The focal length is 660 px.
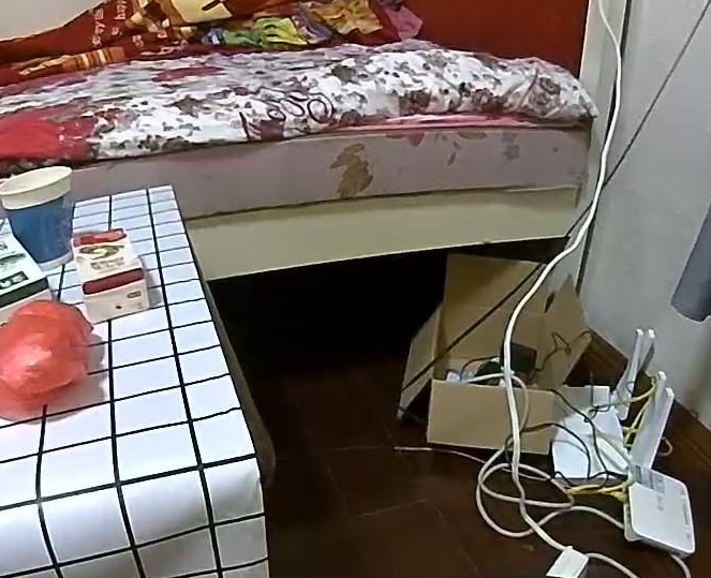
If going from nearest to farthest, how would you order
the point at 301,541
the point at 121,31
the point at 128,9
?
the point at 301,541 → the point at 121,31 → the point at 128,9

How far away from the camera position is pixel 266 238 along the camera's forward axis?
945 mm

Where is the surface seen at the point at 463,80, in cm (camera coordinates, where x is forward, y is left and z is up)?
(97.8, -16.1, 32.6)

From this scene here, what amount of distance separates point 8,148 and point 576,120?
85.6 centimetres

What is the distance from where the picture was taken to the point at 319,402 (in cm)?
111.6

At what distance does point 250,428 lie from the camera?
0.363 metres

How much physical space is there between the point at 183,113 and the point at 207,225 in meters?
0.161

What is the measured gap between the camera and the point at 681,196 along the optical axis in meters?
0.953

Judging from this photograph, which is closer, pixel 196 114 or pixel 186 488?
pixel 186 488

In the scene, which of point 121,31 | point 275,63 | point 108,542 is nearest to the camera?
point 108,542

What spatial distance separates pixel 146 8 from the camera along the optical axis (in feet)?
5.062

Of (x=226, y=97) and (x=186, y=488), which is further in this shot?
(x=226, y=97)

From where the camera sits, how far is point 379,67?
0.969 m

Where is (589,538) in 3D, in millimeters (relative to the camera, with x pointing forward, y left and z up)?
(827, -326, -341)

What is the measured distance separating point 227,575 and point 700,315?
0.653 metres

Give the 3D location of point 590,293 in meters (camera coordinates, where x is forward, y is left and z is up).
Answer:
(1.203, -0.445, 0.001)

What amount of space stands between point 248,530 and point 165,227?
0.382 metres

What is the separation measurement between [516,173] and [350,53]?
58.0 centimetres

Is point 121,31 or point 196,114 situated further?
point 121,31

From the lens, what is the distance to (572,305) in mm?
1033

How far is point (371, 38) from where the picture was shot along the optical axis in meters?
1.559

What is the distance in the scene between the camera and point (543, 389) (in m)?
1.005

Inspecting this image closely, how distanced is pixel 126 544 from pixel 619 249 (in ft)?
3.331
